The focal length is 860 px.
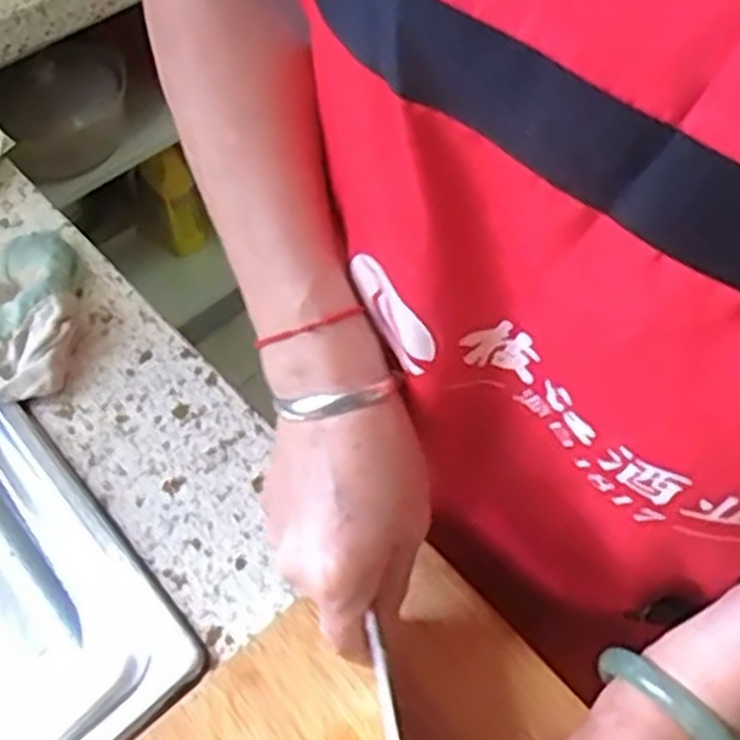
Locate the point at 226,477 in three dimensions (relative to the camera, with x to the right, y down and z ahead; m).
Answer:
(-0.087, 0.062, 0.526)

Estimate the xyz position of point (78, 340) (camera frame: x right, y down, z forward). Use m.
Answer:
(-0.201, -0.021, 0.580)

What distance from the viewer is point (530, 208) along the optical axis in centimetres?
25.5

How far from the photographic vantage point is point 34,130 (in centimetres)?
103.1

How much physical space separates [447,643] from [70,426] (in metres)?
0.265

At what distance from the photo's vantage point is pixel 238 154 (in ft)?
1.124

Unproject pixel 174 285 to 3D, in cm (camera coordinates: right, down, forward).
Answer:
(-32.8, -14.3, 141.0)

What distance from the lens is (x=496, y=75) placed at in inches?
8.79

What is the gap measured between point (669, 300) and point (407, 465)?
0.157 metres

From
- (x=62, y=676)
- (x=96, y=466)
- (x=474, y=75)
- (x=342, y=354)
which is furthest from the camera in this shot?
(x=62, y=676)

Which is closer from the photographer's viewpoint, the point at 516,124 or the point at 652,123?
the point at 652,123

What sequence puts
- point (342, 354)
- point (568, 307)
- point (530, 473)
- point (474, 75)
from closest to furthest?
point (474, 75) → point (568, 307) → point (342, 354) → point (530, 473)

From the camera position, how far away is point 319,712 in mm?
432

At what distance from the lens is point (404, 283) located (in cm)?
32.0

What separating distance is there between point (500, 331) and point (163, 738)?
0.254 metres

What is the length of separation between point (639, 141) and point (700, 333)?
6.4 centimetres

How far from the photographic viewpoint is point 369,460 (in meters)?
0.364

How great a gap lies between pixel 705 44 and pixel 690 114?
0.017 metres

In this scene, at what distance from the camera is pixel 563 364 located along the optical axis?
31.5cm

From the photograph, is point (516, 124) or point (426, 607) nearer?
point (516, 124)

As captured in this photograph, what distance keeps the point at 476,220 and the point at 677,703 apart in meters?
0.228

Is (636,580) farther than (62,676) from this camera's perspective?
No

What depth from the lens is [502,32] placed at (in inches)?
8.44
